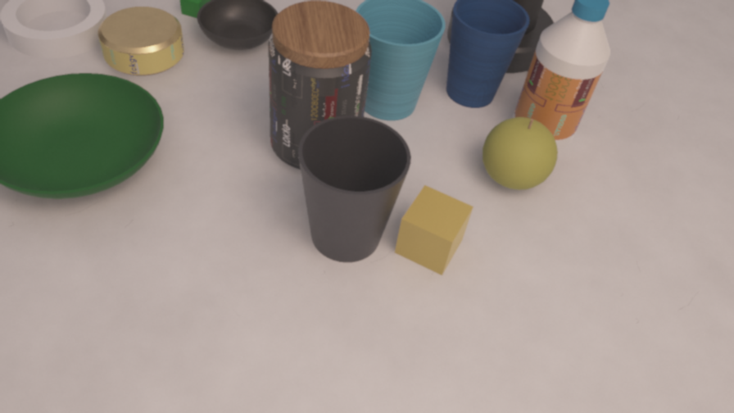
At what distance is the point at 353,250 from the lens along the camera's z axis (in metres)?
0.535

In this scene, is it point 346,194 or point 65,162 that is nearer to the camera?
point 346,194

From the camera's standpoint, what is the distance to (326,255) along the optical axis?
0.551m

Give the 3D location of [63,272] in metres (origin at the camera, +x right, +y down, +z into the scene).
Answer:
(-0.242, 0.053, 0.519)

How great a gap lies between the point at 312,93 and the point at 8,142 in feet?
0.933

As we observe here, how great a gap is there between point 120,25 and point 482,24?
0.383m

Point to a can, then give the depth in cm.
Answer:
(141, 40), 67.1 cm

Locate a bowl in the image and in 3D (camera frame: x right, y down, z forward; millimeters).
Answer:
(76, 134), at (-275, -68, 616)

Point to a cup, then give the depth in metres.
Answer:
(481, 50), 0.641 metres

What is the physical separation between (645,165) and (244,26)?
0.471 m

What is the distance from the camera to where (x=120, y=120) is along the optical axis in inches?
24.72

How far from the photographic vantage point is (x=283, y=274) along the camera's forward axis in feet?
1.764

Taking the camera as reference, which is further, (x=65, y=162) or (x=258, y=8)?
(x=258, y=8)

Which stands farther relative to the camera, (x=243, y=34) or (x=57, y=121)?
(x=243, y=34)

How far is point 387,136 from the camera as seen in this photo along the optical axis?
523mm

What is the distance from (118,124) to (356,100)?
239 mm

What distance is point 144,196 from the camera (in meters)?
0.579

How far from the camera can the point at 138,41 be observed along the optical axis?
670mm

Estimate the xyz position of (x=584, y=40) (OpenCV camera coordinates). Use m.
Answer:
(0.196, -0.150, 0.586)

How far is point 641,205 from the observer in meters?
0.632
